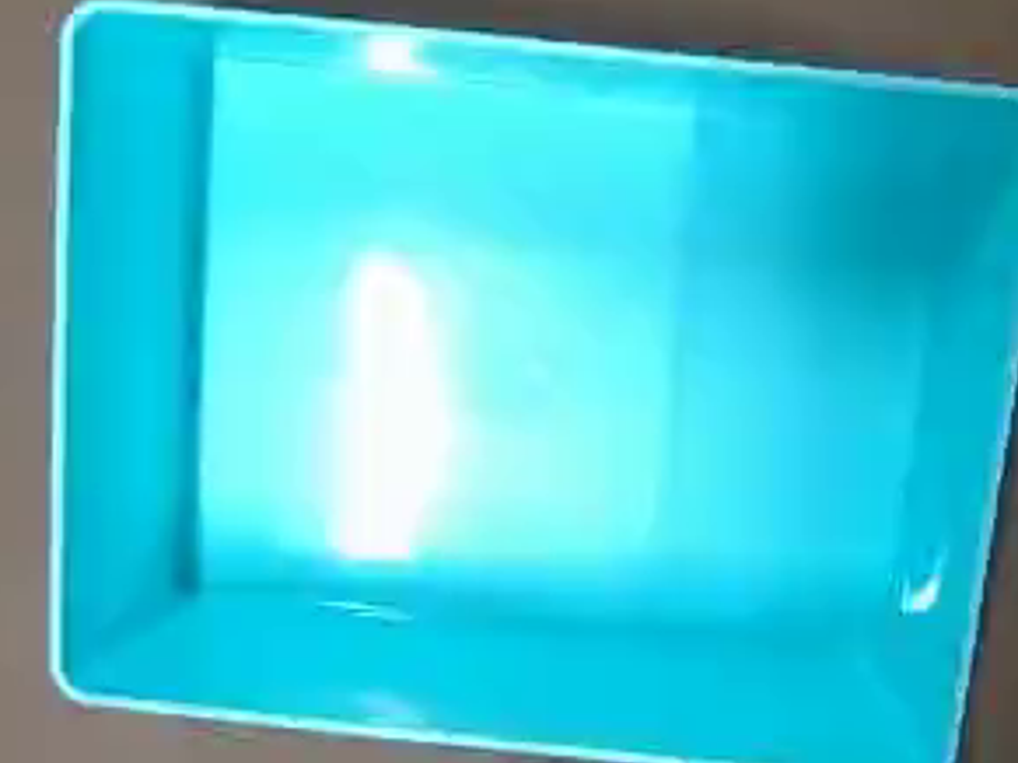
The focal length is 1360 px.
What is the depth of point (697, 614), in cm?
56.5
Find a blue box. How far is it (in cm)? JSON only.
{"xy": [536, 397], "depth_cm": 54.6}
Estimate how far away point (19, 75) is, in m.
0.523
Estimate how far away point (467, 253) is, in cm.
53.5
